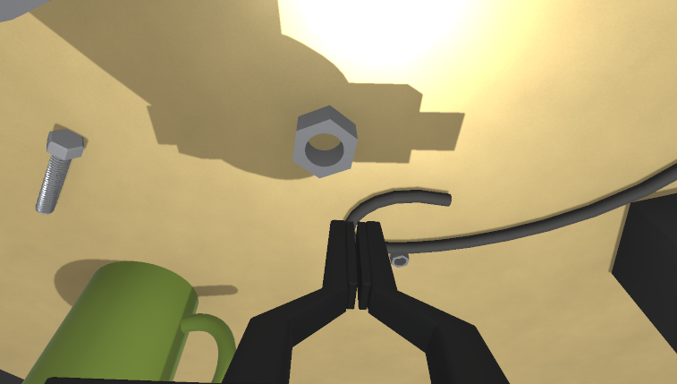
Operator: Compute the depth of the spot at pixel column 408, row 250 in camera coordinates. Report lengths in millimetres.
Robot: 197 mm
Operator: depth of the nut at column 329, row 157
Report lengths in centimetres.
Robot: 15.6 cm
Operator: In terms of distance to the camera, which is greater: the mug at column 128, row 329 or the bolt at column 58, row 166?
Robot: The mug
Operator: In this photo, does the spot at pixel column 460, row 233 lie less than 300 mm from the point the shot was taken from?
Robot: Yes
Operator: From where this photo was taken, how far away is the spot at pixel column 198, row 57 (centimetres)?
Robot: 13.3 cm
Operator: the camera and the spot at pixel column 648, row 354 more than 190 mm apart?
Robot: Yes
